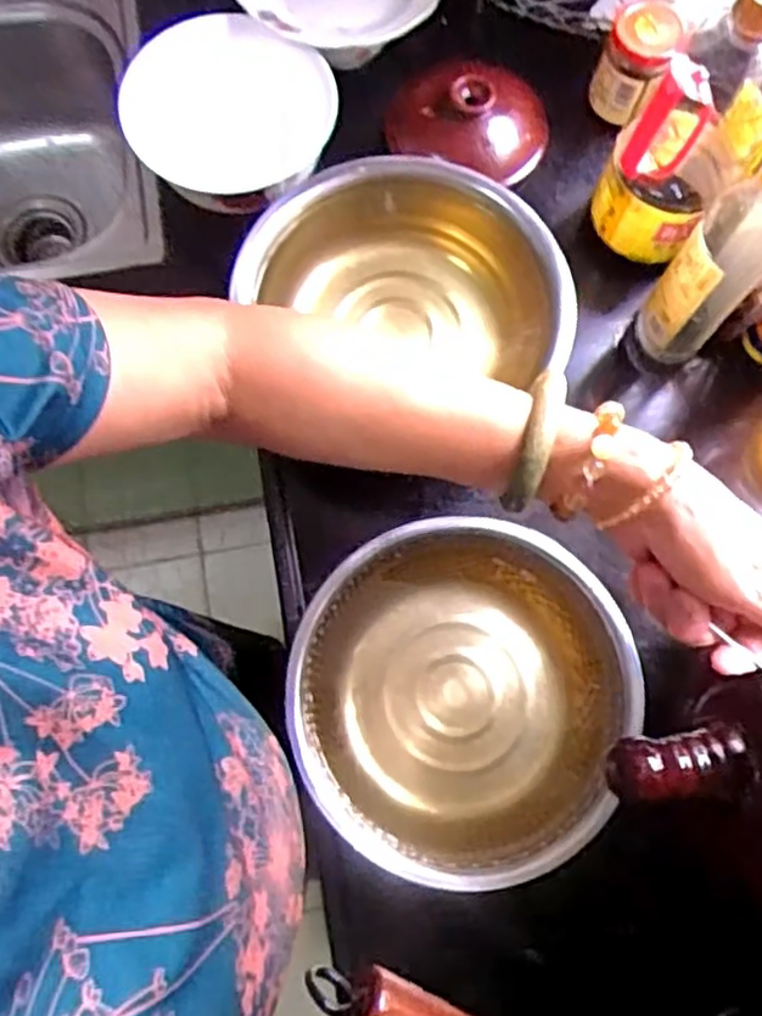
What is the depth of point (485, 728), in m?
0.539
